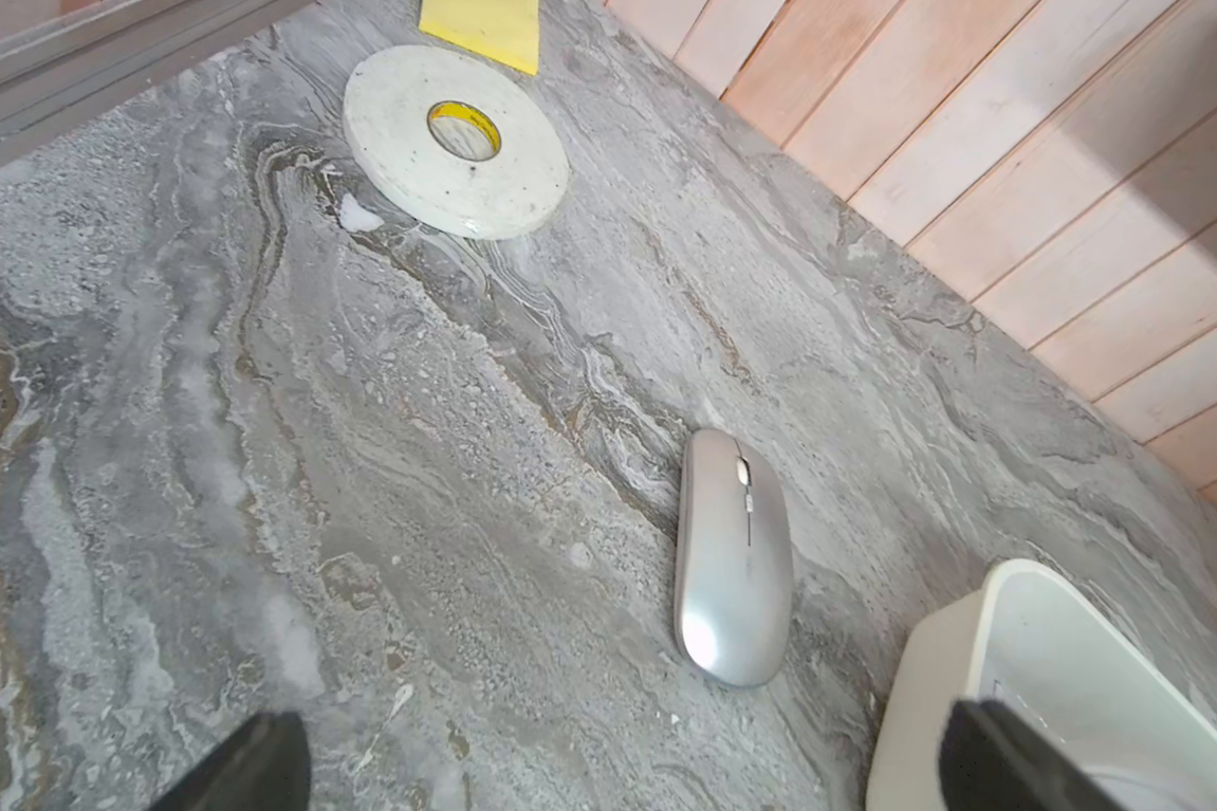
**Question:** The length of the silver mouse is what, in centimeters? Round it. Tell me briefly.
**Answer:** I'd guess 10cm.

